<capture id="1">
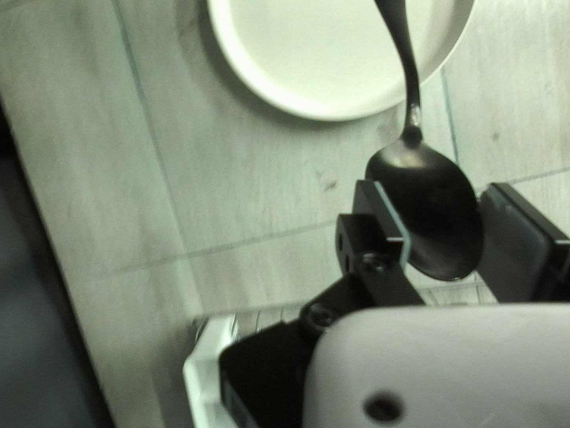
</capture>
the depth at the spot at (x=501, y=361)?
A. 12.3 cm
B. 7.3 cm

B. 7.3 cm

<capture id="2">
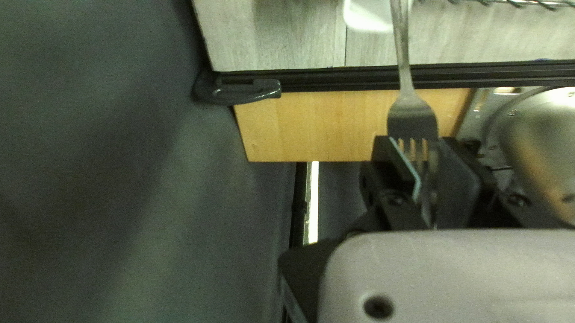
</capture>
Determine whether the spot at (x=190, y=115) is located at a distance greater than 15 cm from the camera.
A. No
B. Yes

B. Yes

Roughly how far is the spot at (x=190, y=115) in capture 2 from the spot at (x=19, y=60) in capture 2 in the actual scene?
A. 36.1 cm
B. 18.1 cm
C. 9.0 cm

B. 18.1 cm

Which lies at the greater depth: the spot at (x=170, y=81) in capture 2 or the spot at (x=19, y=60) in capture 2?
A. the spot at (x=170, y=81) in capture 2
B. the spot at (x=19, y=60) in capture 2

A. the spot at (x=170, y=81) in capture 2

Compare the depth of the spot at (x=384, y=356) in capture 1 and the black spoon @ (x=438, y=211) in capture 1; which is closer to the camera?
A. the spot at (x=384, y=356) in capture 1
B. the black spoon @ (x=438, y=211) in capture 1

A. the spot at (x=384, y=356) in capture 1

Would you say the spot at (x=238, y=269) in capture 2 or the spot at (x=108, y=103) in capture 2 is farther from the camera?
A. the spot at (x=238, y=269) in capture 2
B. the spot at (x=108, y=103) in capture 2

A. the spot at (x=238, y=269) in capture 2

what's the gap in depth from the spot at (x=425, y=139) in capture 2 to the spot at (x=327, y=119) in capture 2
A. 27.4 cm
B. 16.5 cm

A. 27.4 cm

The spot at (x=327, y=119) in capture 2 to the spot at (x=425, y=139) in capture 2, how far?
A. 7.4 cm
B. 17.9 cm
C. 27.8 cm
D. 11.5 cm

C. 27.8 cm

